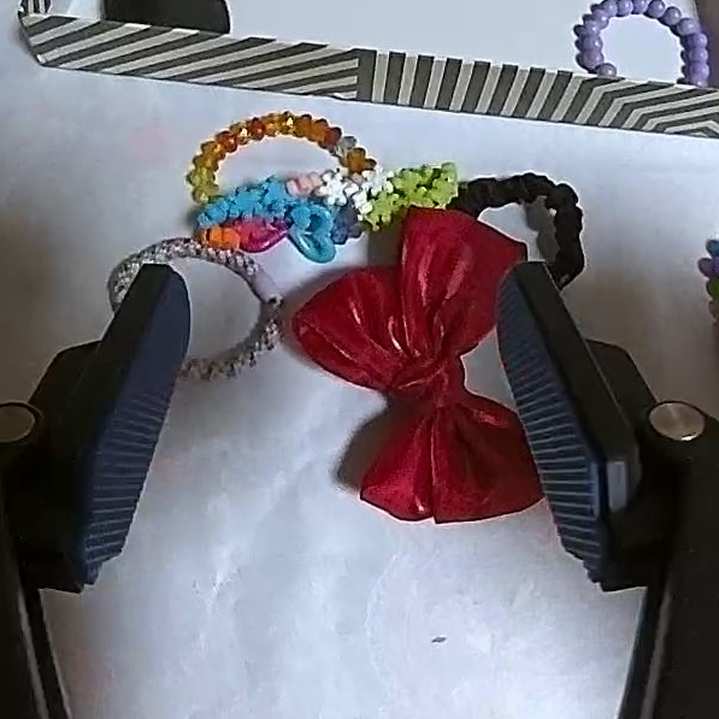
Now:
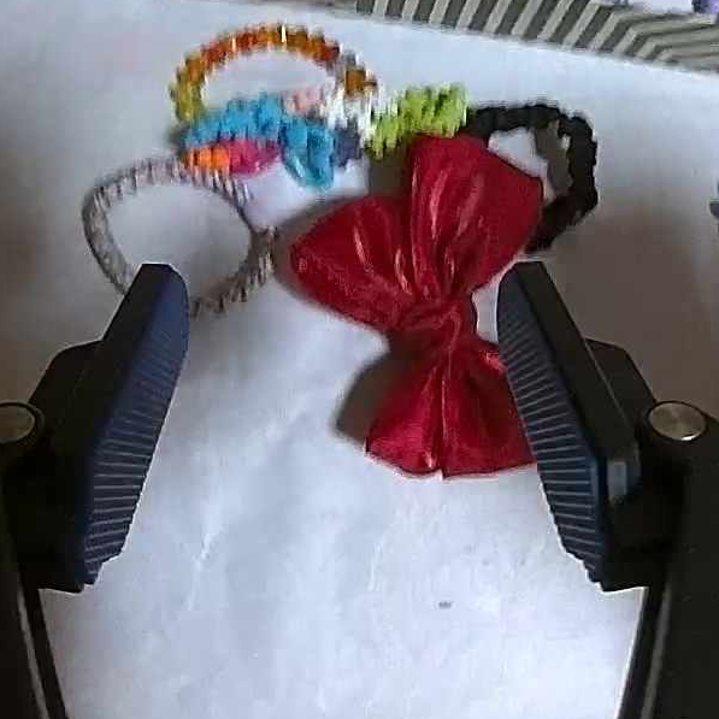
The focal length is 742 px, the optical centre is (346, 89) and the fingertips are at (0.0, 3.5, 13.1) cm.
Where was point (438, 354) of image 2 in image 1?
[428, 408]
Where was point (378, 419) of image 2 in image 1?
[374, 469]
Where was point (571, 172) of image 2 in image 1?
[558, 239]
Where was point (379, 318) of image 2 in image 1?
[375, 378]
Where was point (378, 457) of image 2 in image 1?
[374, 503]
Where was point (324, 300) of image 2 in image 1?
[324, 363]
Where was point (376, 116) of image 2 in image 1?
[372, 193]
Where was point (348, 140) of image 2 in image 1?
[347, 217]
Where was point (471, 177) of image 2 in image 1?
[460, 246]
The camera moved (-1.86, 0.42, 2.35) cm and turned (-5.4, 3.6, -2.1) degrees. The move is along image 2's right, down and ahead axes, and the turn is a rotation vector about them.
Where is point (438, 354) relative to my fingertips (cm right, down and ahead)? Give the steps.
Match in image 1: (428, 408)
Lens distortion: noticeable, but triangulation still works here
Without the rotation = (428, 408) rotated by (5.4, -3.6, 2.1) degrees = (369, 329)
Disparity in x = 369 - 438 = -69 px
Pixels from centre = 369 - 346 = 23 px
Depth = (focal length × move right - pixels from centre × move ahead) / disparity = (742 × (-1.86) - 23 × 2.35) / (-69) = (-1380.12 - 54.05) / (-69) = -1434.17 / (-69) = 20.8 cm
Right of the camera ≈ 2.7 cm
Down from the camera ≈ 7.8 cm
Offset = (right, down, depth) - fingertips = (2.7, 7.8, 20.8) - (0.0, 3.5, 13.1) = (2.7, 4.3, 7.7) cm
If I closed now, would that point be between the fingertips? no
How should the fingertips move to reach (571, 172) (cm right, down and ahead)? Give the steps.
Match in image 1: (558, 239)
Lens distortion: small
Without the rotation = (558, 239) rotated by (5.4, -3.6, 2.1) degrees = (501, 172)
Disparity in x = 501 - 571 = -70 px
Pixels from centre = 501 - 346 = 155 px
Depth = (focal length × move right - pixels from centre × move ahead) / disparity = (742 × (-1.86) - 155 × 2.35) / (-70) = (-1380.12 - 364.25) / (-70) = -1744.37 / (-70) = 24.9 cm
Right of the camera ≈ 7.8 cm
Down from the camera ≈ 2.9 cm
Offset = (right, down, depth) - fingertips = (7.8, 2.9, 24.9) - (0.0, 3.5, 13.1) = (7.8, -0.6, 11.8) cm
If I closed now, would that point be between the fingertips? no
